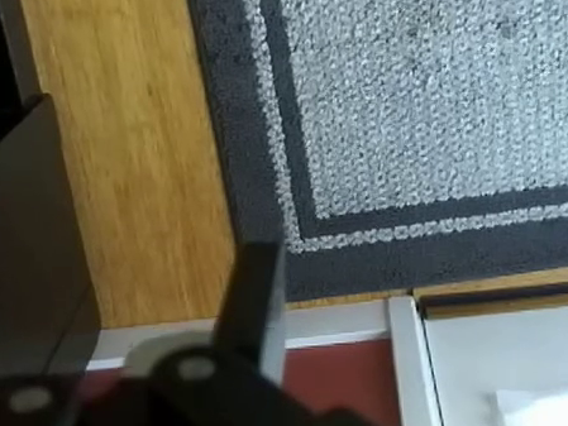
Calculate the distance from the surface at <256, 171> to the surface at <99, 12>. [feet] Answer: around 1.1 ft
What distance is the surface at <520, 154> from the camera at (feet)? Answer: around 4.6 ft
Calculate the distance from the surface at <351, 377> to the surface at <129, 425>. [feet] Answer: around 4.5 ft
